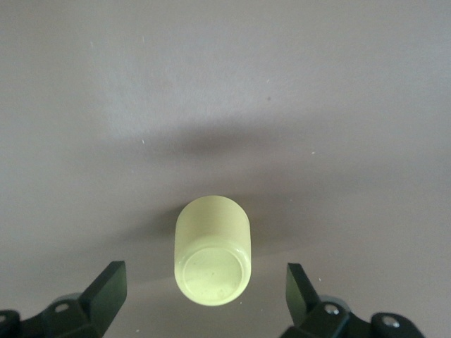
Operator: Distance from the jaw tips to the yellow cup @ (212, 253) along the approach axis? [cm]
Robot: About 3.3 cm, forward only.
